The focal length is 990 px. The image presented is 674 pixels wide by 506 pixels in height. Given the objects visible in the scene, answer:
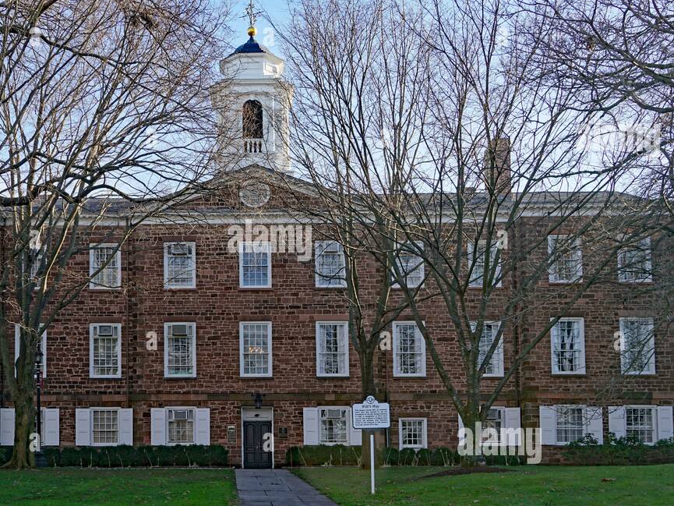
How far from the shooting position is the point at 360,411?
2113 cm

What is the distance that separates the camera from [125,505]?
17411mm

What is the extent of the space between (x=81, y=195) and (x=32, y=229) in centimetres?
436

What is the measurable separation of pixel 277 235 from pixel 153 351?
20.7ft

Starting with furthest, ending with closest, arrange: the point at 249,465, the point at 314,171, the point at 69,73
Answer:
1. the point at 249,465
2. the point at 314,171
3. the point at 69,73

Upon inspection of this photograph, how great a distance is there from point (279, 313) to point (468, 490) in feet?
57.5

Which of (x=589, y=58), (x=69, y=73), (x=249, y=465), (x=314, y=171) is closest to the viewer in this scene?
(x=589, y=58)

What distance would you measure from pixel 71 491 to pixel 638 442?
22675 mm

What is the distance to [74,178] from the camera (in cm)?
2138

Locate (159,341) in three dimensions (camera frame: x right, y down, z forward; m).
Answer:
(-6.61, 3.31, 36.44)

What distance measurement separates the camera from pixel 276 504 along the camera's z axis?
65.4ft

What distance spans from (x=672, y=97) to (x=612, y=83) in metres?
0.91

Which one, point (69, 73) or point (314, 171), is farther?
point (314, 171)

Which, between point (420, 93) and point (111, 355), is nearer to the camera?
point (420, 93)

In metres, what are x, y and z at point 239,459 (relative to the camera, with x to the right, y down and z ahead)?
(-3.57, 7.58, 36.01)

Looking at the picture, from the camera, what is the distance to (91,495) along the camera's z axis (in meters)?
19.5

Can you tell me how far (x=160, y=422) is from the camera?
35.9m

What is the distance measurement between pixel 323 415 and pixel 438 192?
1432 cm

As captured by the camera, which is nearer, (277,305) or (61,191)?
(61,191)

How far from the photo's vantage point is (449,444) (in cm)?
3639

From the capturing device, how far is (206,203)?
31.2 m

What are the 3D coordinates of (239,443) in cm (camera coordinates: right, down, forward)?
(-358, 699, 3606)

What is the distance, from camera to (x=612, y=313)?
3679cm
